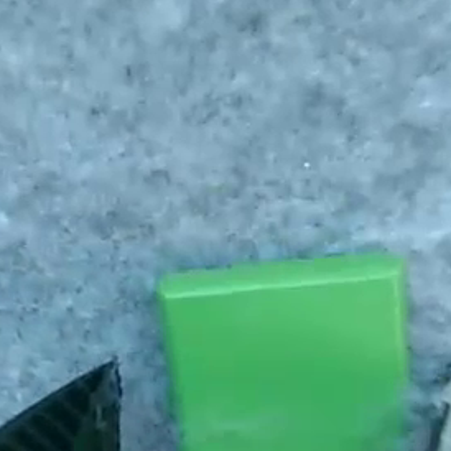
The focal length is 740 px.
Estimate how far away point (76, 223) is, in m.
0.115
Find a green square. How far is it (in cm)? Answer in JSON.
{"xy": [287, 349], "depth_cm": 10.8}
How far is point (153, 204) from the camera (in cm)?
11.3
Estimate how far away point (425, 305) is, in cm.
11.4
